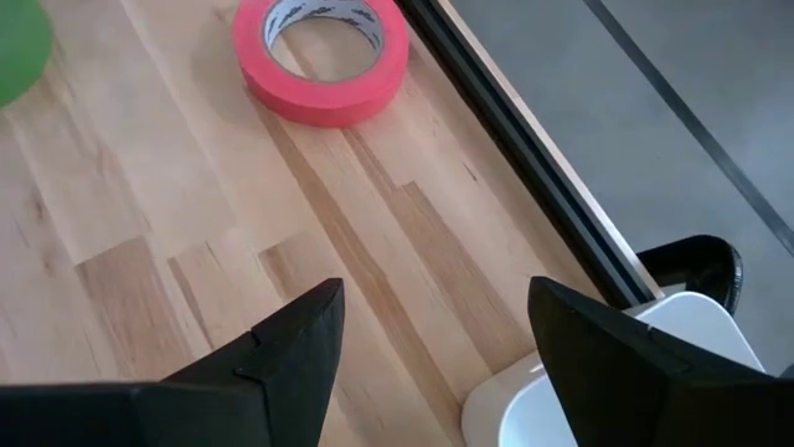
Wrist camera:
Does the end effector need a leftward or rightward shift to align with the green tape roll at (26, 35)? left
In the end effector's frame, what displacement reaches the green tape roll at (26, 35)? 252mm left / 79mm up / 184mm forward
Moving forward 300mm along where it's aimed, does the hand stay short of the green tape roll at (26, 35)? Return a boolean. False
